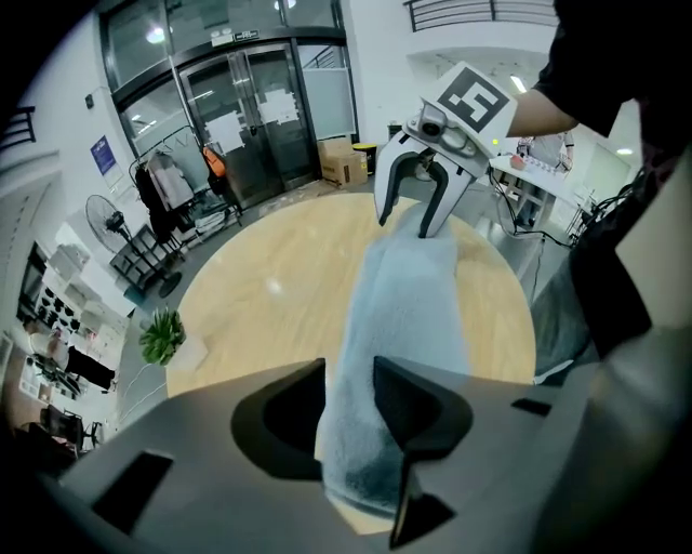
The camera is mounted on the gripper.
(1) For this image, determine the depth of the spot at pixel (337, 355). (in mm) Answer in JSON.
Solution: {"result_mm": 164}
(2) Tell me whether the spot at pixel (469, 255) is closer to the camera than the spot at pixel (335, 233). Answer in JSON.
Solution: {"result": true}
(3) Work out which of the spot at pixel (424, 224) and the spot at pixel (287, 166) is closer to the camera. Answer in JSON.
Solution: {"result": "spot at pixel (424, 224)"}
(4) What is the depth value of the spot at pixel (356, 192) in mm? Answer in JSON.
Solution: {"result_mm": 2189}
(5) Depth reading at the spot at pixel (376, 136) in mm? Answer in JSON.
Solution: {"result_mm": 2382}
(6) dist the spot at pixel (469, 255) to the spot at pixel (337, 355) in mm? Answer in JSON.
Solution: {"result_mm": 249}
